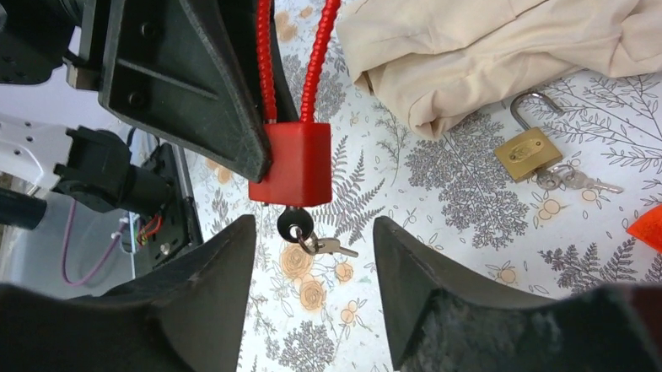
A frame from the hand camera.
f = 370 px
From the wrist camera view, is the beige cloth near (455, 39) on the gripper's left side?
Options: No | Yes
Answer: No
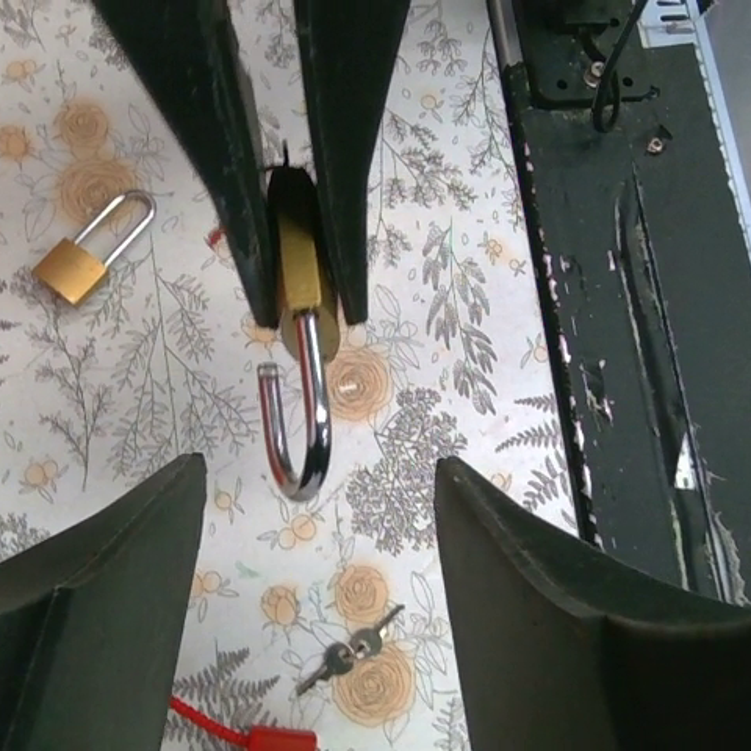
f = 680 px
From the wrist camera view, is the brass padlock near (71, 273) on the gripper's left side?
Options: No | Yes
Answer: Yes
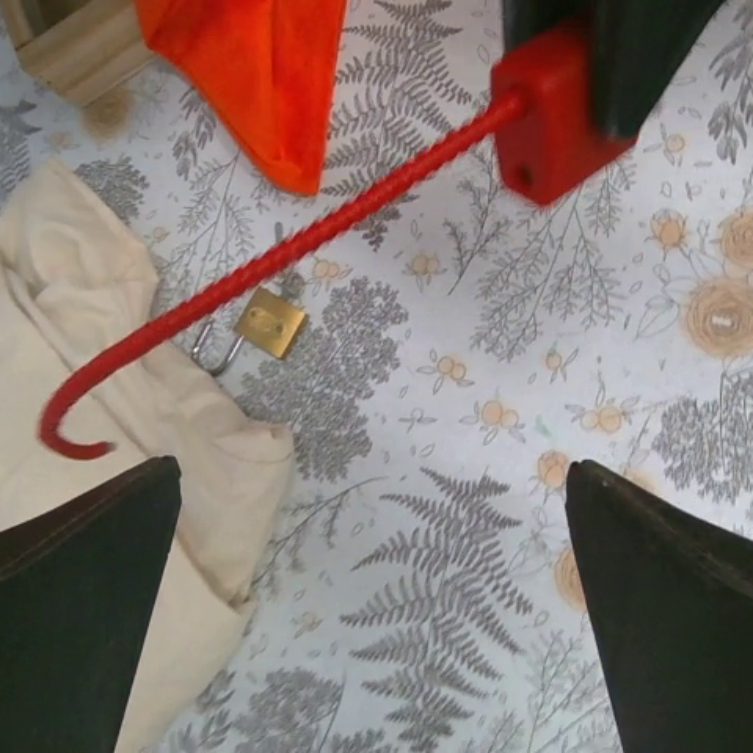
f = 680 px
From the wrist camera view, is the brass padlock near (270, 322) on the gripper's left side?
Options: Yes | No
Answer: Yes
